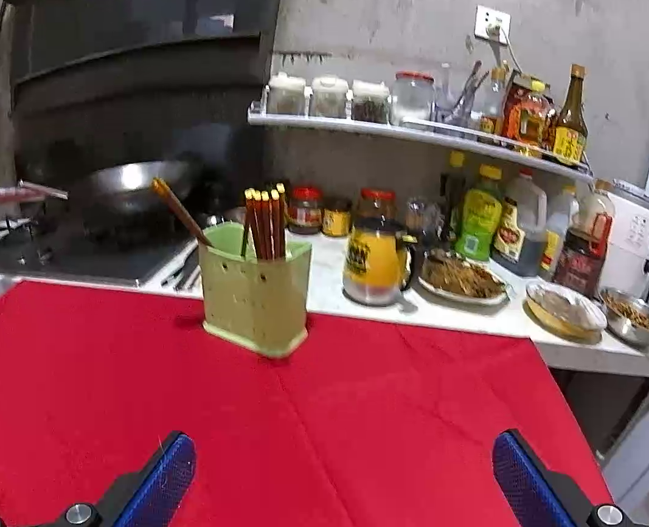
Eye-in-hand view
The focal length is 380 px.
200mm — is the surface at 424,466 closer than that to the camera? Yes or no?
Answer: No
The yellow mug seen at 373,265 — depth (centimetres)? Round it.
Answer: 58cm
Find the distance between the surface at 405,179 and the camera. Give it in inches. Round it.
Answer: 36in
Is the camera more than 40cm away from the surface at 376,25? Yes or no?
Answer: Yes
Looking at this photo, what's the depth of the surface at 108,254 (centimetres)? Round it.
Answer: 71cm
